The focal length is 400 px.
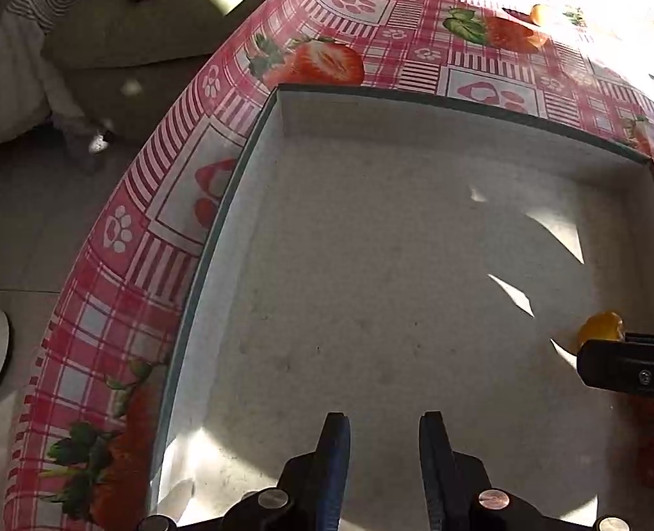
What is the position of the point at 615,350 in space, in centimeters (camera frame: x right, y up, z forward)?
(10.3, -2.8, 11.1)

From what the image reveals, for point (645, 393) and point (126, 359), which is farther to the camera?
point (126, 359)

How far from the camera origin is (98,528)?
0.379 ft

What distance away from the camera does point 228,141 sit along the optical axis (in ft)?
0.670

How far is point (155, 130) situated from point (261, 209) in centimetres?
6.5

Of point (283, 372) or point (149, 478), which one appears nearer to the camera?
point (149, 478)

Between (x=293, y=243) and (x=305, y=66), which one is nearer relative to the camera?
(x=293, y=243)

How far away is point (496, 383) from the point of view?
5.55 inches

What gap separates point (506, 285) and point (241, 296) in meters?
0.117

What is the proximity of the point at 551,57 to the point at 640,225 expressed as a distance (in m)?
0.192

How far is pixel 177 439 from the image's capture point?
0.401ft

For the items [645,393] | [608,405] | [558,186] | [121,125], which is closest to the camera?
[645,393]

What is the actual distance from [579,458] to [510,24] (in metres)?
0.370

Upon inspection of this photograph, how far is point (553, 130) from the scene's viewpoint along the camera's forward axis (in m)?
0.173

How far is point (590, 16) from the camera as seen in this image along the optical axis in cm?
32.8

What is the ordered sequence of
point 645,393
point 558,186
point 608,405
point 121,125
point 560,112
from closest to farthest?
point 645,393, point 608,405, point 558,186, point 560,112, point 121,125

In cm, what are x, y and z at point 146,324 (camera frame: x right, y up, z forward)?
(-7.8, -2.3, 15.6)

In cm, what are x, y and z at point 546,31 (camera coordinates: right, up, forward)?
(20.0, 24.3, 29.7)

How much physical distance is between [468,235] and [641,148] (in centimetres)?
17.7

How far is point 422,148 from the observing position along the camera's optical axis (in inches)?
8.00

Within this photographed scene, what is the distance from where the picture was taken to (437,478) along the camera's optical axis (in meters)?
0.080

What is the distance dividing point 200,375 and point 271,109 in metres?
0.126

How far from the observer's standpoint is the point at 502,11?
31.5 centimetres
